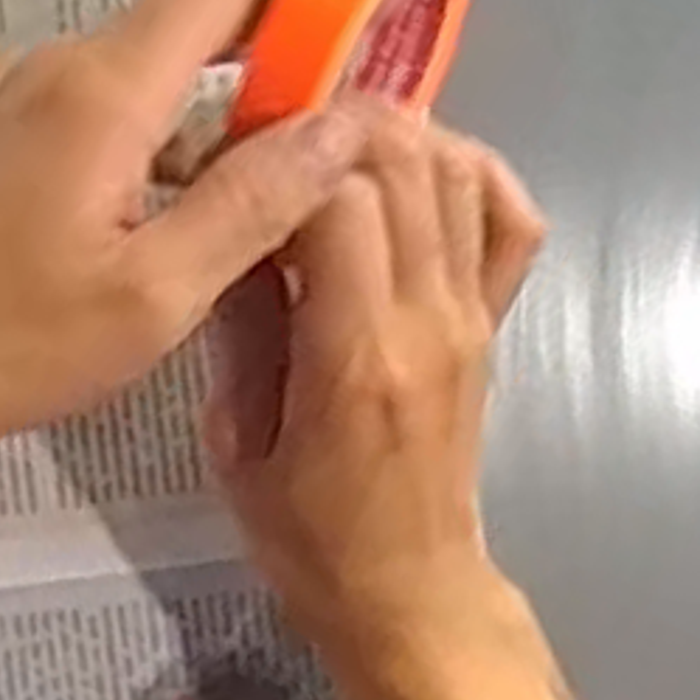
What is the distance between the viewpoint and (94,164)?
31.7 centimetres

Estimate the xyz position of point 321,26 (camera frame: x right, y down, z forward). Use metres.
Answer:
(-0.006, -0.070, 0.348)

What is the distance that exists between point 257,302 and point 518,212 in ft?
0.241

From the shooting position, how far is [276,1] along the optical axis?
1.152 feet

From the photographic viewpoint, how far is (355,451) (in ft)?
1.245

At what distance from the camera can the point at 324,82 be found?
351 millimetres

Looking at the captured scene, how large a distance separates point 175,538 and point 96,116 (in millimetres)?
167

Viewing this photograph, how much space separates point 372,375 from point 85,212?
0.086 metres

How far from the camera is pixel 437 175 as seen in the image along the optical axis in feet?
1.291

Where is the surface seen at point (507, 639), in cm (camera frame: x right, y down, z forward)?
(3.9, 7.3, 42.3)

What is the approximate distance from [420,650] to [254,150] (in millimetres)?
137

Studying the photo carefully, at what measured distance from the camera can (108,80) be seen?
1.049 ft

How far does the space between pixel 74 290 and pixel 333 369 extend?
0.078m

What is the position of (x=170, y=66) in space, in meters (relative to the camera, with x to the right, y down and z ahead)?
(-0.036, -0.057, 0.323)

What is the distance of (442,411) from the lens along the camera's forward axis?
39.3 centimetres

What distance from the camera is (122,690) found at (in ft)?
1.514

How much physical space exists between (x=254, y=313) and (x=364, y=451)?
42 mm

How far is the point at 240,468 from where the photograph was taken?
1.299 ft
